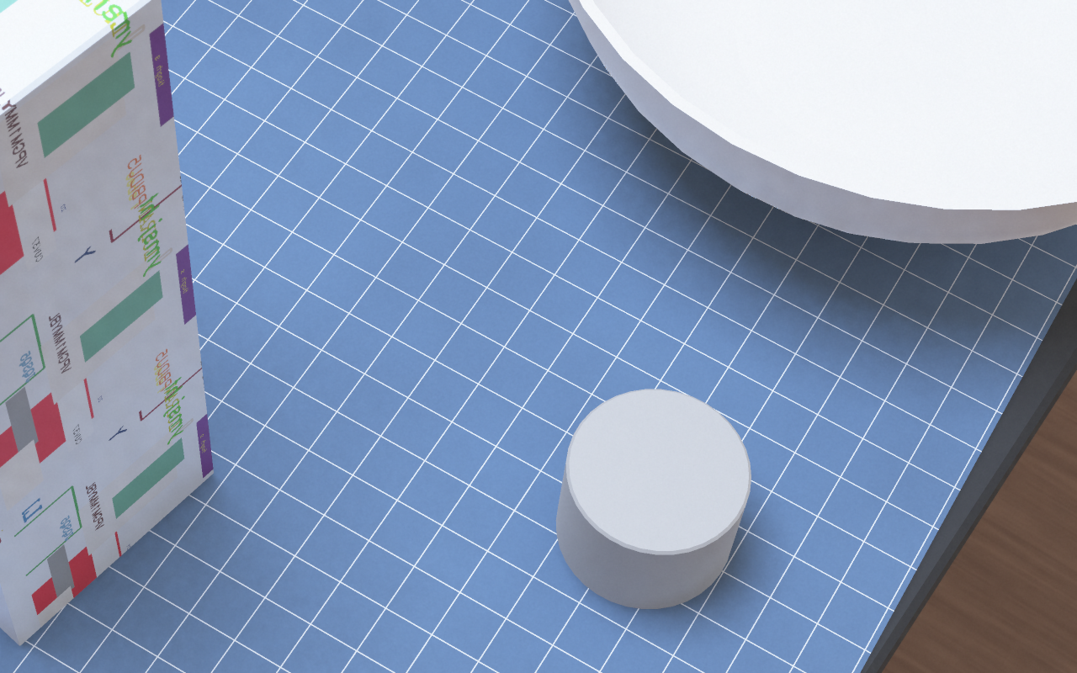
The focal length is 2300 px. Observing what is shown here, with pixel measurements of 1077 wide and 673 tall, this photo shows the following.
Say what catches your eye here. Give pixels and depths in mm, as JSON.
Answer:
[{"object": "cylinder", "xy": [651, 498], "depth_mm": 509}]

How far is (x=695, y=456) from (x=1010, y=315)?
0.354 ft

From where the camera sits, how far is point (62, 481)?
1.561ft

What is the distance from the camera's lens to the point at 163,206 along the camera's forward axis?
0.43 meters

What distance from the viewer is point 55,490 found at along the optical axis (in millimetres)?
476

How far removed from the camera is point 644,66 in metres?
0.52

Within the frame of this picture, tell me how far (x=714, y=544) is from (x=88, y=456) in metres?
0.14

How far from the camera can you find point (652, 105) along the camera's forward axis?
1.740ft

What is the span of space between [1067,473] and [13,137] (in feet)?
3.42

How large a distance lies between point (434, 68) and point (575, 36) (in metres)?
0.04

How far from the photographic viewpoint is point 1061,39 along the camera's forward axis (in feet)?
2.01

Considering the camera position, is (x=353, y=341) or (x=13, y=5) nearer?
(x=13, y=5)

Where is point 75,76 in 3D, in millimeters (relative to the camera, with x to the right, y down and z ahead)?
(-77, -43, 381)

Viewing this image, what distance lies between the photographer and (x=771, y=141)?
0.59 m

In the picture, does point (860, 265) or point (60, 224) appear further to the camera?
point (860, 265)

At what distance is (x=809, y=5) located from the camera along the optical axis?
61.7 centimetres

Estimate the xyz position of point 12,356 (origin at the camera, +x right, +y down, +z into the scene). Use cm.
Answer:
(-9.7, 0.4, 42.5)

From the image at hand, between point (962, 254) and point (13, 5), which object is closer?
point (13, 5)
